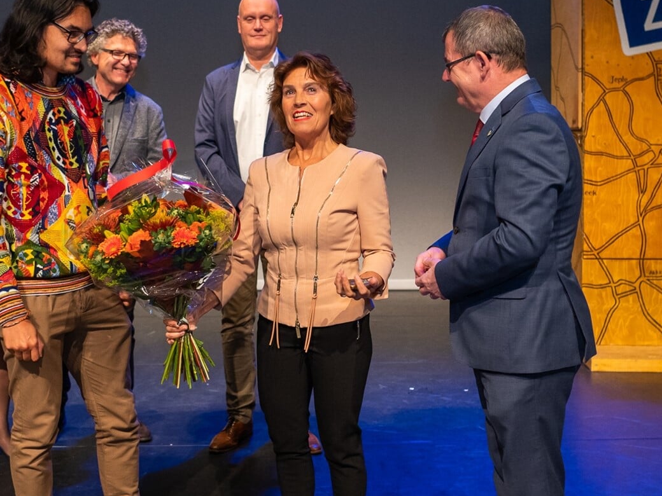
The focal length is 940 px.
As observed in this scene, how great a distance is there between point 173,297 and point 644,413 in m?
2.57

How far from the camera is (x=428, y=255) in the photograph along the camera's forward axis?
7.82ft

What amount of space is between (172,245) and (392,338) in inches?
136

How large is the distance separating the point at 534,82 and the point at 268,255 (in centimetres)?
89

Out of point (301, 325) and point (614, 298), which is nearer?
point (301, 325)

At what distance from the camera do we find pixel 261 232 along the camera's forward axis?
8.71ft

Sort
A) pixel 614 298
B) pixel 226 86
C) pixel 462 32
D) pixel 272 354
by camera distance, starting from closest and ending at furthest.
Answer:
pixel 462 32
pixel 272 354
pixel 226 86
pixel 614 298

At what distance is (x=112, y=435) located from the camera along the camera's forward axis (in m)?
2.64

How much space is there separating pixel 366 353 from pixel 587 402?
210 cm

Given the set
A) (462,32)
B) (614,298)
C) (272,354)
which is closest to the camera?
(462,32)

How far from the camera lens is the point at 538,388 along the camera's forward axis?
2.24 meters

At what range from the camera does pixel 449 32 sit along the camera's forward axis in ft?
7.51

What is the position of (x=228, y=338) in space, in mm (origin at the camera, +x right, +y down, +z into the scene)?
(-417, 369, 3818)

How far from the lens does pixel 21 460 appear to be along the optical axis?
2.53 m

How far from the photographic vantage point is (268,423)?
2.61 meters

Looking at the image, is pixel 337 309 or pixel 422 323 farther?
pixel 422 323

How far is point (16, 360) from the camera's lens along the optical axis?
2.50 m

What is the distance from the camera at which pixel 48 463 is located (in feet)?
8.52

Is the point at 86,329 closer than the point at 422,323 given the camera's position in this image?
Yes

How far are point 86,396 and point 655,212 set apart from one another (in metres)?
3.46

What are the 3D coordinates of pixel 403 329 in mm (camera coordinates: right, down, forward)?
(438, 495, 5864)

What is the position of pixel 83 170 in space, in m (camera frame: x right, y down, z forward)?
(-0.69, -0.21, 2.55)

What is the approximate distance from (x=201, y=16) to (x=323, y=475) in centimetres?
427
